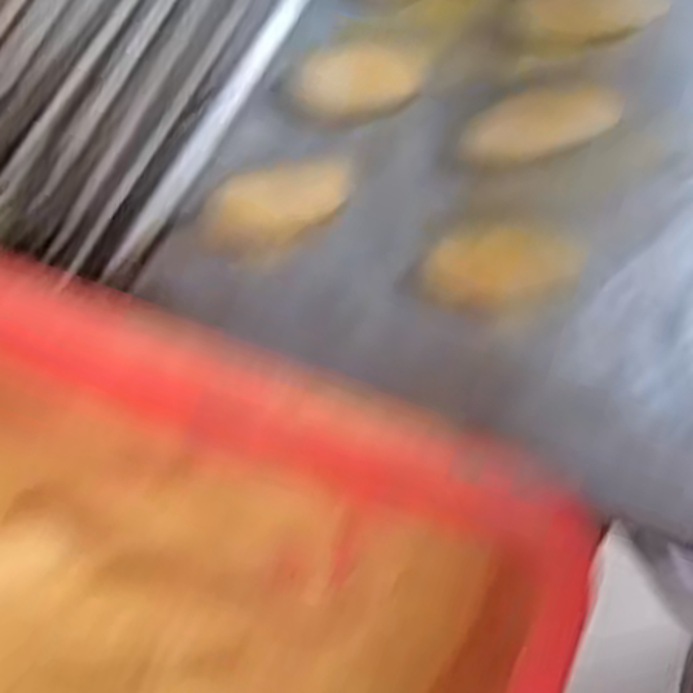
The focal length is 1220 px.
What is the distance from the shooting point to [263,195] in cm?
57.9

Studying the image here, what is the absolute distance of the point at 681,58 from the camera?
1.997 feet

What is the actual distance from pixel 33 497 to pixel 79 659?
7.1 cm

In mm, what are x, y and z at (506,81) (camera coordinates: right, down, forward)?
(80, -133, 600)

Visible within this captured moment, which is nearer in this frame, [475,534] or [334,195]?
[475,534]

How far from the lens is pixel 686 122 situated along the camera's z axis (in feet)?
1.963

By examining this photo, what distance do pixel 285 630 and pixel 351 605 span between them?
0.029m

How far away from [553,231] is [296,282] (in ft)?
0.406

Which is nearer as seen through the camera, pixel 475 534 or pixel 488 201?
pixel 475 534

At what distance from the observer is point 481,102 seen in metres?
0.596

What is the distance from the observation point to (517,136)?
58.8cm

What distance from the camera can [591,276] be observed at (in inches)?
22.24

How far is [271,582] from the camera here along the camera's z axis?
53.0 cm

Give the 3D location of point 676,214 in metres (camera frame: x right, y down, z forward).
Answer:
(0.160, -0.064, 0.581)

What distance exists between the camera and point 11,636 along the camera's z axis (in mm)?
507

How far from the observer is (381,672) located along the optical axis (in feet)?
1.671

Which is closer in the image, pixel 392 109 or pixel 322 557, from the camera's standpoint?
pixel 322 557

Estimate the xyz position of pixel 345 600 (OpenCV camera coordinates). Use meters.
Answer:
(0.000, 0.106, 0.525)

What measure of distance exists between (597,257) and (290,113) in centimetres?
16.4

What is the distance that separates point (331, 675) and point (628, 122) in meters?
0.297
